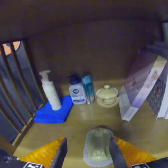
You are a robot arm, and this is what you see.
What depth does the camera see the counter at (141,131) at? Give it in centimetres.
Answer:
Approx. 24.9 centimetres
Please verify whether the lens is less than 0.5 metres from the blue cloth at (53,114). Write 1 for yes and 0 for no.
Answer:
1
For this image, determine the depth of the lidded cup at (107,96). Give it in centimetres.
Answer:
Approx. 36.7 centimetres
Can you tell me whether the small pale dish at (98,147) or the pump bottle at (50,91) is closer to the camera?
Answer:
The small pale dish
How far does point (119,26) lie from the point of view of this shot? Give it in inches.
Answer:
Approx. 12.0 inches
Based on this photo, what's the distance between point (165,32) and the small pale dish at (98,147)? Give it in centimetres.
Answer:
Approx. 42.2 centimetres
